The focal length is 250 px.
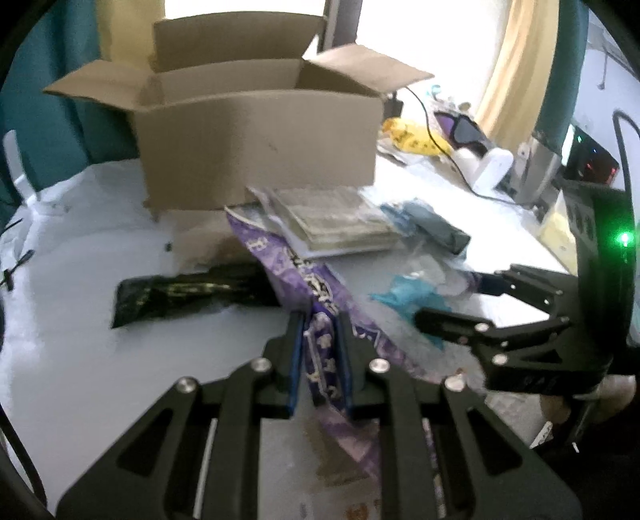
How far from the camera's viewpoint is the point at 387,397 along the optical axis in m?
0.064

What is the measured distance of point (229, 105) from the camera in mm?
171

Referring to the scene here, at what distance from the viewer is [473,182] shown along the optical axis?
1.111 ft

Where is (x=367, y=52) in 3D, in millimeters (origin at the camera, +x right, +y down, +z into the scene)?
(89, -358, 306)

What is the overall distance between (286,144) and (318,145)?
0.116 ft

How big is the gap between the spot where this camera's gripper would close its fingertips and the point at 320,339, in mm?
22

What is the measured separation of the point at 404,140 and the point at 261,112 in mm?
264

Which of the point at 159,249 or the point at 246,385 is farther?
the point at 159,249

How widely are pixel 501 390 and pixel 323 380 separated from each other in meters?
0.091

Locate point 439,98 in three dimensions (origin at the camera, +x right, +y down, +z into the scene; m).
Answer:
(0.265, -0.346, 0.397)

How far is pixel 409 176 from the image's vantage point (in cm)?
36.2

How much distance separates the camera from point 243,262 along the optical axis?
18.3cm

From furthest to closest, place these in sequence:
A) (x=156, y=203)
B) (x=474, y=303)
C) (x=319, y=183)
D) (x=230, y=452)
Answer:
(x=319, y=183) → (x=474, y=303) → (x=156, y=203) → (x=230, y=452)

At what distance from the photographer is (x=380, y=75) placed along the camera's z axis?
0.861 ft

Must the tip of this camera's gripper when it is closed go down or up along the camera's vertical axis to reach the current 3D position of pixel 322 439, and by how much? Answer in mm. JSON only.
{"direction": "down", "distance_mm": 79}

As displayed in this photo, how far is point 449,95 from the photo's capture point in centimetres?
38.6

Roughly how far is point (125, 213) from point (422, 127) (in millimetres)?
479

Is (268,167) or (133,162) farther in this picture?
(133,162)

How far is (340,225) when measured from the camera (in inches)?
8.35

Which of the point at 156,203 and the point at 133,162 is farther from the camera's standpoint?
the point at 133,162

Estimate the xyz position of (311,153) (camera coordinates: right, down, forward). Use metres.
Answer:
(-0.005, -0.108, 0.235)

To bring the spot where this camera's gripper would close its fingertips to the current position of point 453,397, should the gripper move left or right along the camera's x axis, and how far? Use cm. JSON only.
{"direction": "right", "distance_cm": 4.3}

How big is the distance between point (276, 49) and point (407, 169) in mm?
311

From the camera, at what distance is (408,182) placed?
0.348 metres

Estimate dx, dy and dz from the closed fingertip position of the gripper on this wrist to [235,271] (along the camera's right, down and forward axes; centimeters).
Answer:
(-5.9, -2.6, 4.3)

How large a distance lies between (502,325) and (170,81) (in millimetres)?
561

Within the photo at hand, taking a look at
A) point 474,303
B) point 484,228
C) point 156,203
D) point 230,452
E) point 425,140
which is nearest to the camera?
point 230,452
